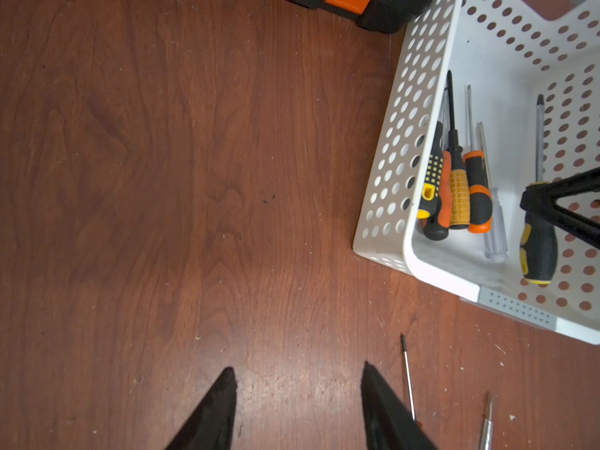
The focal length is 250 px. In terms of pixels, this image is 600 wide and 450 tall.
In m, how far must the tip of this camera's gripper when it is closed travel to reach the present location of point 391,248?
0.104

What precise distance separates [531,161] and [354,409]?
32.6 cm

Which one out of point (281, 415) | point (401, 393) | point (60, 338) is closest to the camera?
point (60, 338)

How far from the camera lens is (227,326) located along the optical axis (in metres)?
0.196

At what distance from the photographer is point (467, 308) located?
0.265 m

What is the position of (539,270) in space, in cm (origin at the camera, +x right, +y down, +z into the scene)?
(20.2, 3.6, 21.1)

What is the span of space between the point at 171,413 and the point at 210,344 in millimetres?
50

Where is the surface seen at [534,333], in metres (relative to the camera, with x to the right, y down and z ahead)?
(0.275, 0.119, 0.291)

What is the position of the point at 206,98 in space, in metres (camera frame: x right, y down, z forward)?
(-0.075, -0.095, 0.207)

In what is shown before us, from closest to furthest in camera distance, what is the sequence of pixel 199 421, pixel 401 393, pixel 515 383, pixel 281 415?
pixel 199 421 < pixel 281 415 < pixel 401 393 < pixel 515 383

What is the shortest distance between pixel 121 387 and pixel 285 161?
0.197 meters

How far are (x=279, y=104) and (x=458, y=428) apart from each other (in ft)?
1.122

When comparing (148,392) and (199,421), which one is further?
(148,392)

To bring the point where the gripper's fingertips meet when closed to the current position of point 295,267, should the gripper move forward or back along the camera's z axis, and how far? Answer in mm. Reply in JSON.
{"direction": "forward", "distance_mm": 123}

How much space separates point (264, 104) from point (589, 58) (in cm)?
36.0

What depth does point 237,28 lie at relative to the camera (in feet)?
0.721

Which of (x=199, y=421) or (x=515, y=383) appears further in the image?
(x=515, y=383)

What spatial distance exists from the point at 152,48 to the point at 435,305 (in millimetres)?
329

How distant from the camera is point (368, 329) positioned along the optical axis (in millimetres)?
230

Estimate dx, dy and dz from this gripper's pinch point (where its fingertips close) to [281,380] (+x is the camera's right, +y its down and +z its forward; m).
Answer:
(-0.015, 0.066, 0.111)

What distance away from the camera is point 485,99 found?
29.8cm

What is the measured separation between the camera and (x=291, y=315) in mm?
211

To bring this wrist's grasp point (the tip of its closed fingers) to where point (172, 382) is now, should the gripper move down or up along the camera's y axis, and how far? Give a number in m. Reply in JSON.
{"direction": "down", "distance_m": 0.054}

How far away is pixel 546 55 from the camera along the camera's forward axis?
0.961ft

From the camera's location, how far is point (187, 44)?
0.677 ft

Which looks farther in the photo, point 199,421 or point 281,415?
point 281,415

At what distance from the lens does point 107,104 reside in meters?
0.186
